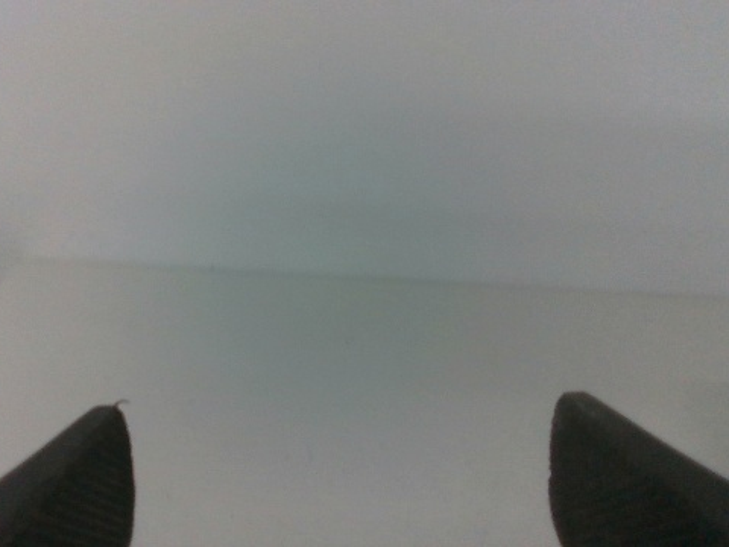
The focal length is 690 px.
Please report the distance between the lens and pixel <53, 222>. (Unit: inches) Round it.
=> 24 in
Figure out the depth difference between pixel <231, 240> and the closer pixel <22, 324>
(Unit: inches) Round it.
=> 4 in
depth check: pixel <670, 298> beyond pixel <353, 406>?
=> Yes
